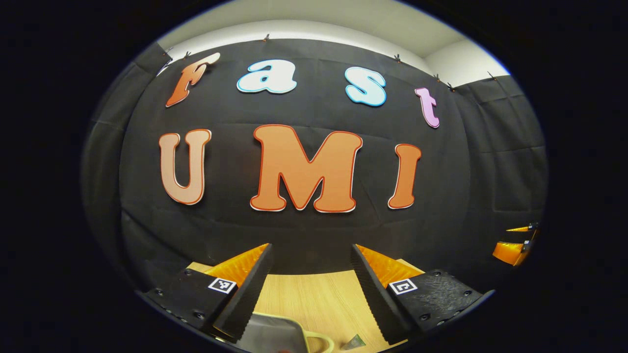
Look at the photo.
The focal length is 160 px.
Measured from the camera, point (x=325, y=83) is 0.50 meters away.
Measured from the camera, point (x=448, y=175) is 0.66 meters away.
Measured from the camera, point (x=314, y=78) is 0.48 meters away.
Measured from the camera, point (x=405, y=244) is 0.66 meters away.
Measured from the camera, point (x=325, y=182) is 0.53 meters away.
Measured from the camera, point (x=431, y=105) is 0.58 meters away.
